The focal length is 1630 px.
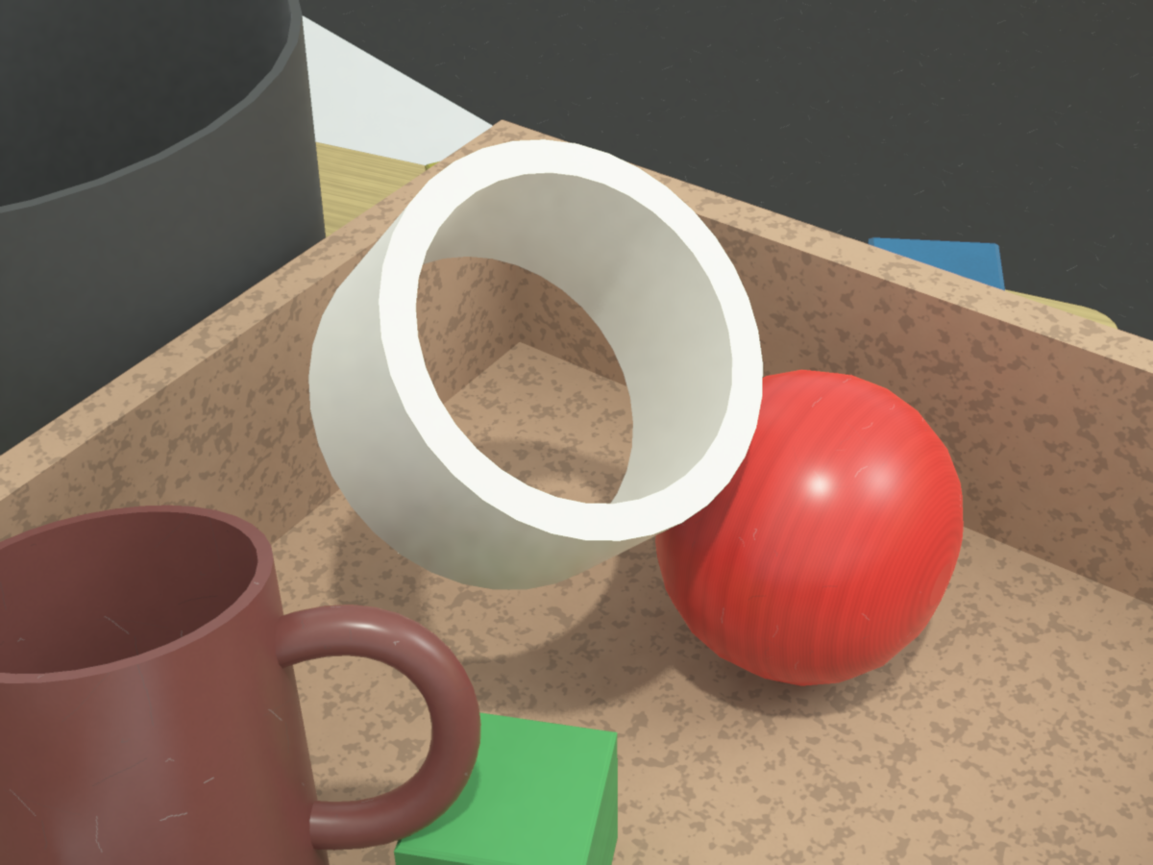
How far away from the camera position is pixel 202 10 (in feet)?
1.775

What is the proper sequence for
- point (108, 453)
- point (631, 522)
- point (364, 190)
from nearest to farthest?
1. point (631, 522)
2. point (108, 453)
3. point (364, 190)

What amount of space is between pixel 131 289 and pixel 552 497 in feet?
0.488

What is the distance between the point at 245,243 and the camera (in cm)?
44.9

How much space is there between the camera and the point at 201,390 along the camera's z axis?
0.415m

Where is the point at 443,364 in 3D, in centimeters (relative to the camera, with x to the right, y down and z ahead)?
(-4.1, -2.1, 50.4)

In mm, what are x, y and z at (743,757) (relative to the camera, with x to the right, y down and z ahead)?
(41, 80, 402)

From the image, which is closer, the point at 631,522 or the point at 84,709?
the point at 84,709

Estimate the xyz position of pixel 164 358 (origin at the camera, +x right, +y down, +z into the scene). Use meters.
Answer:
(-0.104, -0.019, 0.412)

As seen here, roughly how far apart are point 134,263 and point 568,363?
0.510 feet

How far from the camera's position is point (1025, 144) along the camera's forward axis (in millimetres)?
2477

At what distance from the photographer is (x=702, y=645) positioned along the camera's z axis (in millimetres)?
431

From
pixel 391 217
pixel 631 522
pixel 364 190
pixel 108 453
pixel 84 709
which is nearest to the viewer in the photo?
pixel 84 709

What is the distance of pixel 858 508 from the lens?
37.0 cm

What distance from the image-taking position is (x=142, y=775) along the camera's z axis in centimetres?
29.6

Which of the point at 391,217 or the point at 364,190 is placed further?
the point at 364,190

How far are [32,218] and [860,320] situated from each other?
0.216m

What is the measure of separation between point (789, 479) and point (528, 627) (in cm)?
9.8

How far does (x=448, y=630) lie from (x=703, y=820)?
0.295 ft

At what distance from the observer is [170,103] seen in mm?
573

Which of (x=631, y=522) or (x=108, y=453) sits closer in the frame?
(x=631, y=522)

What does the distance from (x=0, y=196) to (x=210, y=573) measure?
306mm

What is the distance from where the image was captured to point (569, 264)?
15.79 inches
